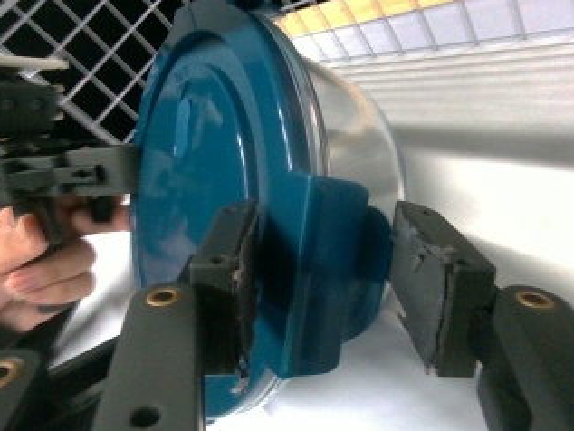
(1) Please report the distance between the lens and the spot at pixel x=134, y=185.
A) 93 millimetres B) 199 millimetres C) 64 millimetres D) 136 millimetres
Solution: B
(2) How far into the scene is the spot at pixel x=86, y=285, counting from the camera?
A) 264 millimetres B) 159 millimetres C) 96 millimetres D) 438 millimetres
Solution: A
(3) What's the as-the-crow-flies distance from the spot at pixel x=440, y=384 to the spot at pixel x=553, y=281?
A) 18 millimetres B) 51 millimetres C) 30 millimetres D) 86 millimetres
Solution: B
